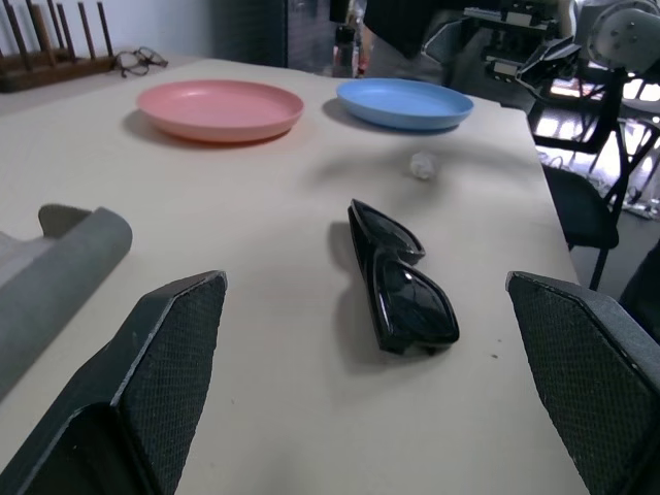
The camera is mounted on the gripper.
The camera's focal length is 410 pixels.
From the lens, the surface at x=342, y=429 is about 6 inches away.
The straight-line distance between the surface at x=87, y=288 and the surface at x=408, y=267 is 7 inches.
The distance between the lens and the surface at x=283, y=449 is 6 inches.
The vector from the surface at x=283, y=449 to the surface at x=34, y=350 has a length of 5 inches.
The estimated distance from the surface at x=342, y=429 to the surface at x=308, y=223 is 6 inches.
